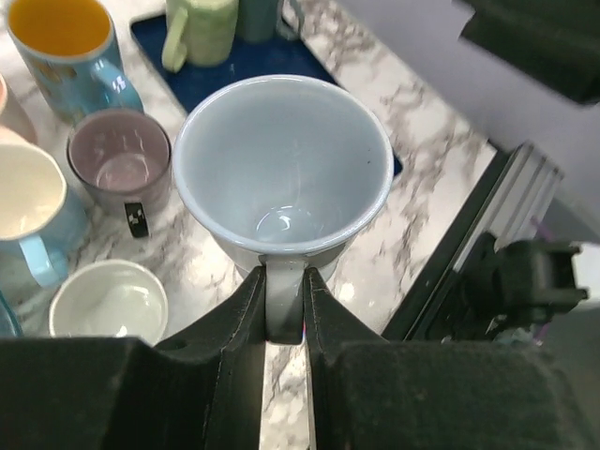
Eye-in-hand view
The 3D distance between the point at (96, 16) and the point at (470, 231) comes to 531 mm.
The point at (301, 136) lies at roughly 178 mm from the camera.
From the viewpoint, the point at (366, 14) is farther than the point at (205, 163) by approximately 478 mm.
